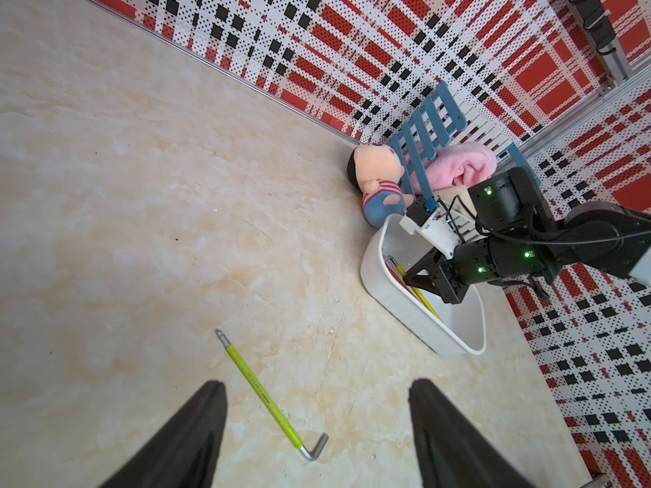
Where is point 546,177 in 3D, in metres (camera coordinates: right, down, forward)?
(0.612, -0.175, 0.789)

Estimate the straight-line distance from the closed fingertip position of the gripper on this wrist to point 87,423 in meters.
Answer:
0.225

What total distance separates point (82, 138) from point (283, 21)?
1.375 ft

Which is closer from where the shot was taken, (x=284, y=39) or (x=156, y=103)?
(x=156, y=103)

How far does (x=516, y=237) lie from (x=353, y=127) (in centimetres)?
51.0

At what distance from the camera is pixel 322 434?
0.306 meters

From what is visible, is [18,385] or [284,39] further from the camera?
[284,39]

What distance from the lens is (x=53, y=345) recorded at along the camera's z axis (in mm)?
211

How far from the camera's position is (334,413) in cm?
32.6

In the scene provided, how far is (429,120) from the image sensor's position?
0.669 meters

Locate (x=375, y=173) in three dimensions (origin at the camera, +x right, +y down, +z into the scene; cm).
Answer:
(9.7, -12.9, 53.8)

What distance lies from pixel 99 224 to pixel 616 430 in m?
0.966

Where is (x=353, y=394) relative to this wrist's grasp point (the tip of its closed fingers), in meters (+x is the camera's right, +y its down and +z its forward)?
(0.040, 0.132, 0.259)

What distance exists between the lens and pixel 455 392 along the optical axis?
0.472 m

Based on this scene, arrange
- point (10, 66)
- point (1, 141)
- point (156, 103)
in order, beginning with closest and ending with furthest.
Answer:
point (1, 141)
point (10, 66)
point (156, 103)

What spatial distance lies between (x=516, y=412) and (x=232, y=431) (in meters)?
0.563

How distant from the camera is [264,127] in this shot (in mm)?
528

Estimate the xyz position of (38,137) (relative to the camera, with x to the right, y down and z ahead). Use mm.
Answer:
(-309, -107, 276)

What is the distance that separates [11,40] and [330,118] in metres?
0.563

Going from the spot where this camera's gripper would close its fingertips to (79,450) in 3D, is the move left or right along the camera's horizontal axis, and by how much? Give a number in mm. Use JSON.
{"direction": "left", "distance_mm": 178}

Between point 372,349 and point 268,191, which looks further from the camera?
point 268,191

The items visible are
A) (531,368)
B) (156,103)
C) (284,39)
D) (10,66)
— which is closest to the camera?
(10,66)

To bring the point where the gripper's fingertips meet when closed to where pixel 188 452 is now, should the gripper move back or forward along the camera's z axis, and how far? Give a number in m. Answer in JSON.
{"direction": "back", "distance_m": 0.024}

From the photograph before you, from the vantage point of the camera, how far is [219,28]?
0.516 meters

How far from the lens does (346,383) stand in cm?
35.6

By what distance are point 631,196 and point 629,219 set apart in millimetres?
539

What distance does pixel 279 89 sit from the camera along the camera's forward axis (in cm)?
62.9
